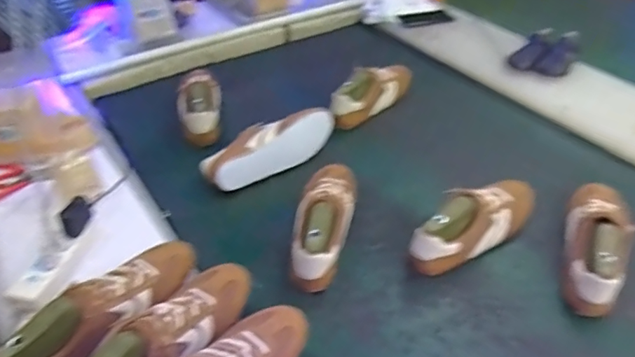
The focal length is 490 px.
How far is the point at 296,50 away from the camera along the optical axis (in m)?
1.42

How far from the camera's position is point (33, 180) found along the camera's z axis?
0.92 metres

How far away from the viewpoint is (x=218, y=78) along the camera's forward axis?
1.25 meters

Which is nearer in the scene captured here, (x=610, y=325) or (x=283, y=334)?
(x=283, y=334)

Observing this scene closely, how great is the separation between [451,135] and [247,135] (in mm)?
477

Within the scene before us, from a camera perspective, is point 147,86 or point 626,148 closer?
point 626,148

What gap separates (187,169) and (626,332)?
83.7 centimetres

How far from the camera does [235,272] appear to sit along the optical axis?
69.4 cm

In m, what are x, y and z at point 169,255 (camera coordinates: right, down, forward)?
(-0.216, 0.113, 0.715)

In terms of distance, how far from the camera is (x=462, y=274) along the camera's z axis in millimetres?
814

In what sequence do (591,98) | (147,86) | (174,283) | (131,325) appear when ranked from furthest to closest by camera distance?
(147,86)
(591,98)
(174,283)
(131,325)

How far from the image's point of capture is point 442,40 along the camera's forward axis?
135.4cm

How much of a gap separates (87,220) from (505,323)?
678 millimetres

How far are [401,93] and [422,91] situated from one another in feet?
0.23

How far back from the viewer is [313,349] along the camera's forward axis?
69.3 cm

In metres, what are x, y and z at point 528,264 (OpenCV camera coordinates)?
(0.355, 0.146, 0.826)

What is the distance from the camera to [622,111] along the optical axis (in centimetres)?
106.8

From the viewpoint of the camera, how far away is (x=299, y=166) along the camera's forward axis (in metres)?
1.02

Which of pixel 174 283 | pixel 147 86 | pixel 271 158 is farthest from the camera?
pixel 147 86

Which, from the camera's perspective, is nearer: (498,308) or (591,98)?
(498,308)

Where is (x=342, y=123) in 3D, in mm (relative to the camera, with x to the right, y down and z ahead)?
(55, -122, 1090)

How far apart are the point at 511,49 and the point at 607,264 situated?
72.4 centimetres

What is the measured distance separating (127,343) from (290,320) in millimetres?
195
